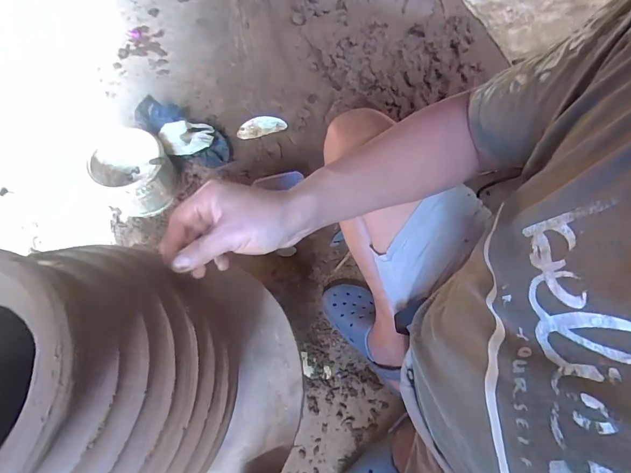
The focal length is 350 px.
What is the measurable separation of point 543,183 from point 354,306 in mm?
530

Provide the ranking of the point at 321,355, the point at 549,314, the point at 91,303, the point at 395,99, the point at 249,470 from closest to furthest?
the point at 549,314, the point at 91,303, the point at 249,470, the point at 321,355, the point at 395,99

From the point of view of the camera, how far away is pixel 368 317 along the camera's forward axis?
70.0 centimetres

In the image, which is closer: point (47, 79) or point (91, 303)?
point (91, 303)

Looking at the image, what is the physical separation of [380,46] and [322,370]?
30.31 inches

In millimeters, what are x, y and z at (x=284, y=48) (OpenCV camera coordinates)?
(-91, -547, 1022)

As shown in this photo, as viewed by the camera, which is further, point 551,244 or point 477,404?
point 477,404

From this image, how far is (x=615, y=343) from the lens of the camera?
0.180 m

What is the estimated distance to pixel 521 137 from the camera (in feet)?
0.998

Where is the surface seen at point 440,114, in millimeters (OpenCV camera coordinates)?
(137, -134, 385)

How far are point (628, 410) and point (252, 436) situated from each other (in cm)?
42.0

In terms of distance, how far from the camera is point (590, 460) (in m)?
0.177

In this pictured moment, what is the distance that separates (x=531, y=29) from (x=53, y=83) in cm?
176.0

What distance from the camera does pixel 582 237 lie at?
209 millimetres

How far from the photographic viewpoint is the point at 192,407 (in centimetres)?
29.6

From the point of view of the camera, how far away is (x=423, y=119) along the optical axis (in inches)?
15.32

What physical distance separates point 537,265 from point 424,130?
20.3cm

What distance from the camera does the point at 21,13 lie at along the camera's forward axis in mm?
1489

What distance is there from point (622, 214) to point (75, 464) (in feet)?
1.177

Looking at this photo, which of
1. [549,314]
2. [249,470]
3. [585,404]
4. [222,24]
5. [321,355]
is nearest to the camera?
[585,404]

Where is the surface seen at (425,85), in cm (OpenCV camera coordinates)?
(27.3, -37.6, 87.3)

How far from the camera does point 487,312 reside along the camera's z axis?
29.8cm

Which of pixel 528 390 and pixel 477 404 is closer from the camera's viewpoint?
pixel 528 390
